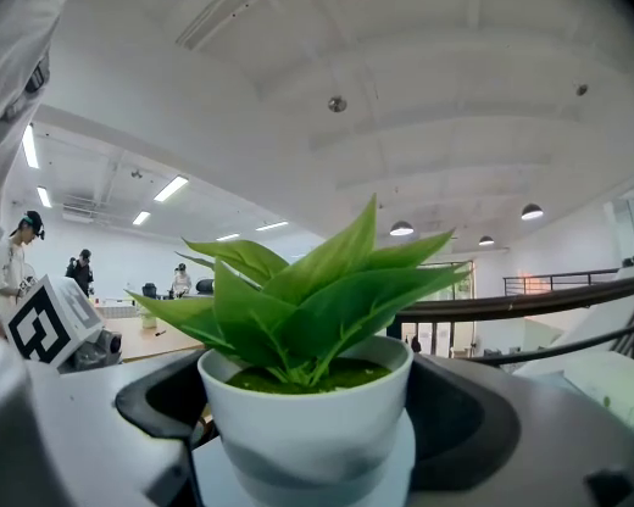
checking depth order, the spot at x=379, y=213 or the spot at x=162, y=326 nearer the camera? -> the spot at x=162, y=326
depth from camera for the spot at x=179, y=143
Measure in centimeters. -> 123 cm
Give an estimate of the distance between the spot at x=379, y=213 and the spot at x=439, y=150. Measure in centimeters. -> 260 cm
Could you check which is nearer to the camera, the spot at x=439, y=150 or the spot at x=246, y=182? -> the spot at x=246, y=182
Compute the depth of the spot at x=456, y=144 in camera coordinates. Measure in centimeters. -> 283 cm
